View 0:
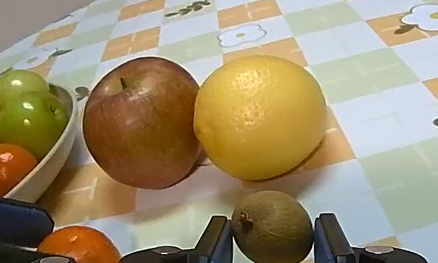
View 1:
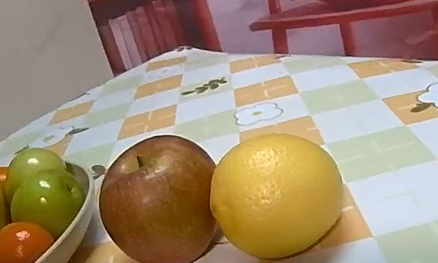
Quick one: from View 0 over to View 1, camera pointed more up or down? up
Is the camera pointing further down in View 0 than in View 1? yes
